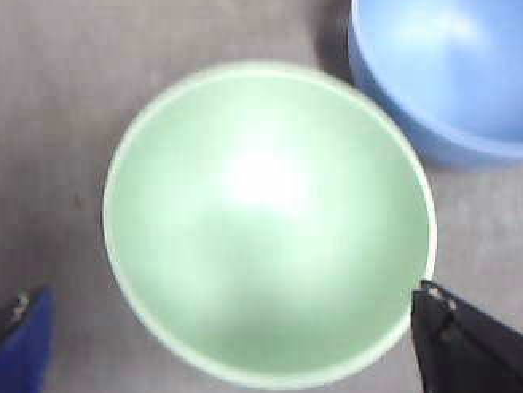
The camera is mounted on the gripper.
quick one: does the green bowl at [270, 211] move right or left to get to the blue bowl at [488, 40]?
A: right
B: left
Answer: A
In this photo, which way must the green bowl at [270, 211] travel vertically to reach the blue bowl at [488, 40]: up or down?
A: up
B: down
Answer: A
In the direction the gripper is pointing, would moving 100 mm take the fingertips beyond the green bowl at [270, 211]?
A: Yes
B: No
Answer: B
